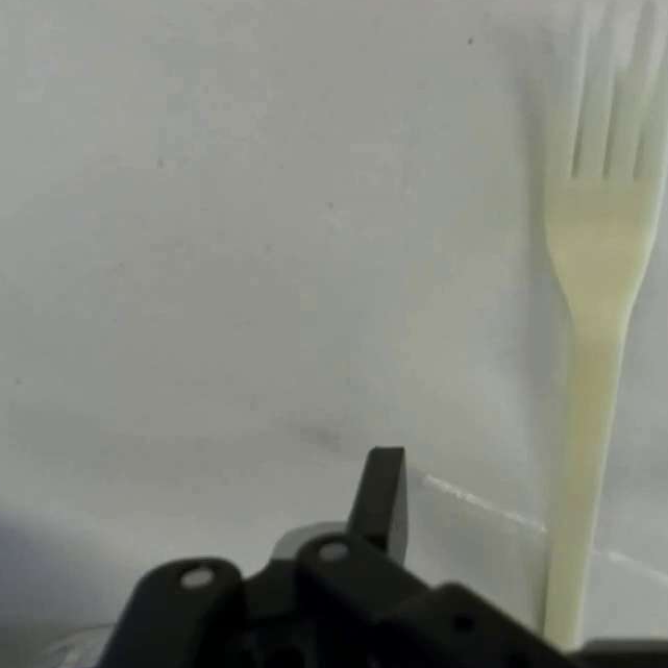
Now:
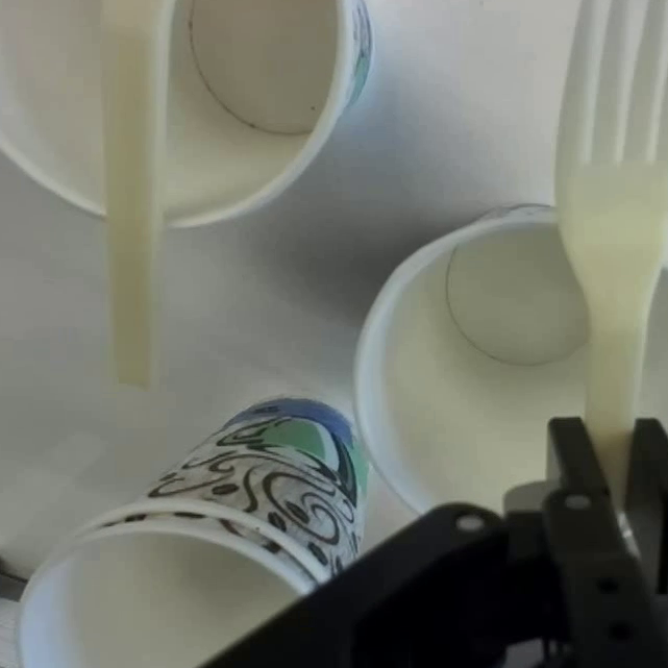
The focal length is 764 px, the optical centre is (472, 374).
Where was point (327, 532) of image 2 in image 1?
out of view
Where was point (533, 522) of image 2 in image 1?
on the gripper
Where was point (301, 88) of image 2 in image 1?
out of view
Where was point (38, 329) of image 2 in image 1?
out of view
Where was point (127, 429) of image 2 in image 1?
out of view
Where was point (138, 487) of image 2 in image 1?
out of view
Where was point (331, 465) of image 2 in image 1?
out of view
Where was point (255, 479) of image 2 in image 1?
out of view
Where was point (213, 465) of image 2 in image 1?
out of view
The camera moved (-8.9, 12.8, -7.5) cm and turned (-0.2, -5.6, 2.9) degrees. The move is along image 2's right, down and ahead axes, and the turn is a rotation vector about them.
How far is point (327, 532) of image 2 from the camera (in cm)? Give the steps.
Same point in image 1: out of view, so can't triangulate
Estimated depth ≈ 22.0 cm
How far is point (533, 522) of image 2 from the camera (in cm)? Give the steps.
Same point in image 1: it moves with the camera, so can't triangulate
Estimated depth ≈ 13.0 cm
